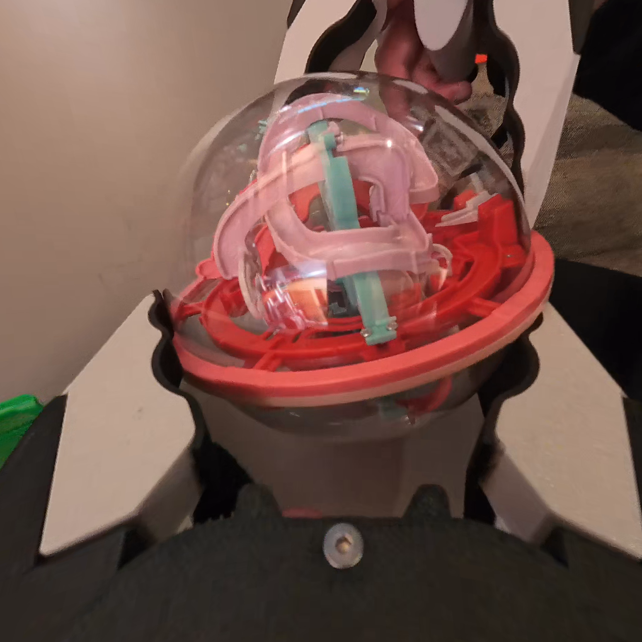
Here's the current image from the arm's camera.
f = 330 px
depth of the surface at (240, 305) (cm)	10.1
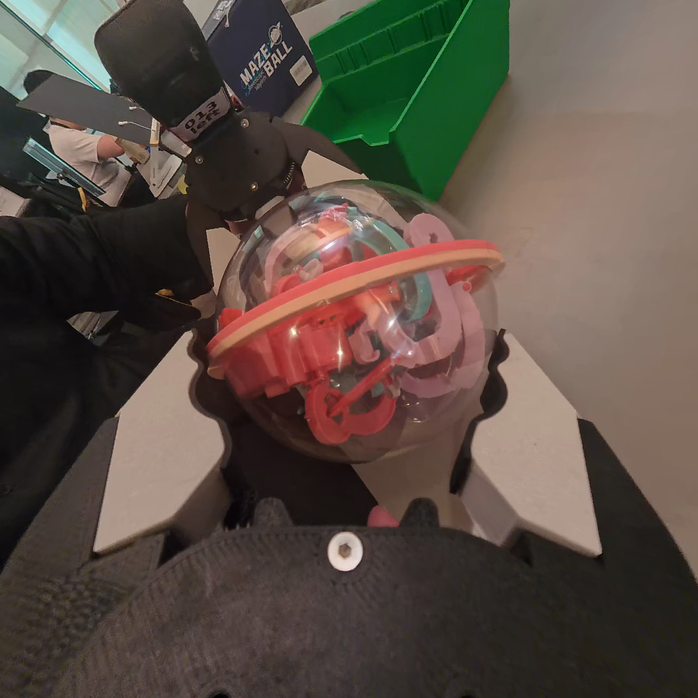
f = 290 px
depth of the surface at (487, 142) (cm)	30.5
